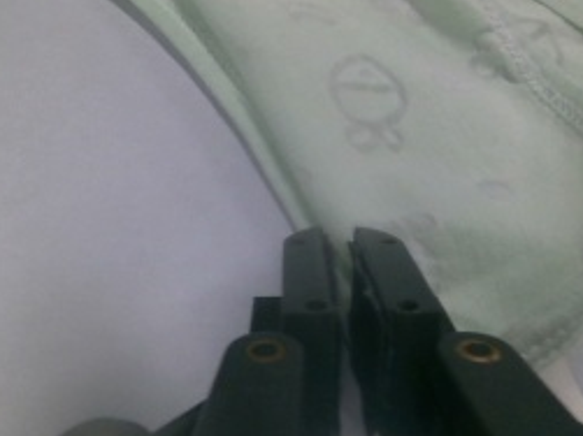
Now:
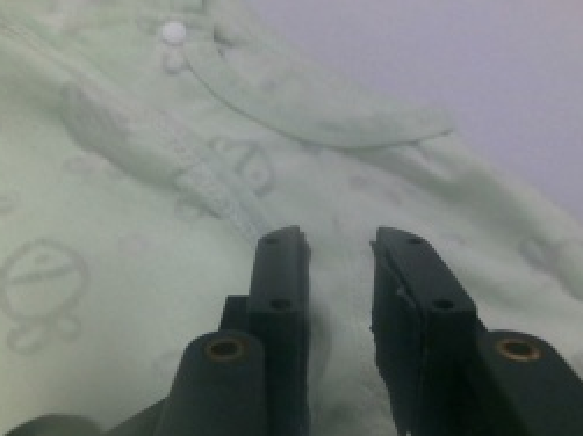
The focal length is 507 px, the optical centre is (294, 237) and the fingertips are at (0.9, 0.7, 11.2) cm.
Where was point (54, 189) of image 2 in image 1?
[365, 16]
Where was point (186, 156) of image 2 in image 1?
[493, 16]
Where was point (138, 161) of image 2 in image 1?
[447, 9]
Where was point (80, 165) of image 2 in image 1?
[384, 3]
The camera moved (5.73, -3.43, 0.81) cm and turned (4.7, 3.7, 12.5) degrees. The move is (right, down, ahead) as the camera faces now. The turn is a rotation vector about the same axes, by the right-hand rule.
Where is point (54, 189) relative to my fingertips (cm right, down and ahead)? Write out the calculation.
In image 1: (365, 16)
Lens distortion: small
Corrected for the turn = (365, 16) rotated by (-4.7, -3.7, -12.5) degrees = (287, 58)
Disparity in x = 287 - 54 = 233 px
Pixels from centre = 287 - 294 = -7 px
Depth = (focal length · move right - pixels from centre · move ahead) / disparity = (507 · 5.73 - (-7) · 0.81) / 233 = (2905.11 - (-5.67)) / 233 = 2910.78 / 233 = 12.5 cm
Right of the camera = (x - centre x) · depth / focal length = (54 - 294) · 12.5 / 507 = -5.9 cm
Down from the camera = (y - centre y) · depth / focal length = (189 - 237) · 12.5 / 507 = -1.2 cm
From the fingertips = (right, down, depth) - fingertips = (-5.9, -1.2, 12.5) - (0.9, 0.7, 11.2) = (-6.8, -1.9, 1.3) cm
Between the fingers? no
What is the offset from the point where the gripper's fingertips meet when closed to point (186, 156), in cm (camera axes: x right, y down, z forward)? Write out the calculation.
In image 1: (493, 16)
Lens distortion: small
Corrected for the turn = (493, 16) rotated by (-4.7, -3.7, -12.5) degrees = (405, 35)
Disparity in x = 405 - 186 = 219 px
Pixels from centre = 405 - 294 = 111 px
Depth = (focal length · move right - pixels from centre · move ahead) / disparity = (507 · 5.73 - 111 · 0.81) / 219 = (2905.11 - 89.91) / 219 = 2815.2 / 219 = 12.9 cm
Right of the camera = (x - centre x) · depth / focal length = (186 - 294) · 12.9 / 507 = -2.7 cm
Down from the camera = (y - centre y) · depth / focal length = (156 - 237) · 12.9 / 507 = -2.1 cm
From the fingertips = (right, down, depth) - fingertips = (-2.7, -2.1, 12.9) - (0.9, 0.7, 11.2) = (-3.6, -2.8, 1.7) cm
Between the fingers? no
